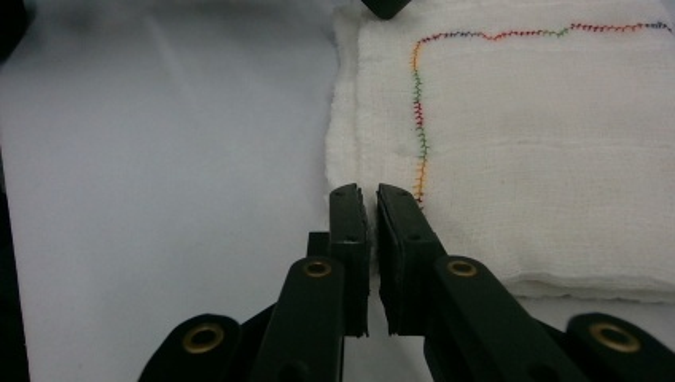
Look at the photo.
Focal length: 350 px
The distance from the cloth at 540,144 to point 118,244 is 152 mm.
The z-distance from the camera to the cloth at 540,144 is 101 mm.
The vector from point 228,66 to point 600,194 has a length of 162 mm.
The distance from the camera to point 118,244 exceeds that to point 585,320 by 77 mm.
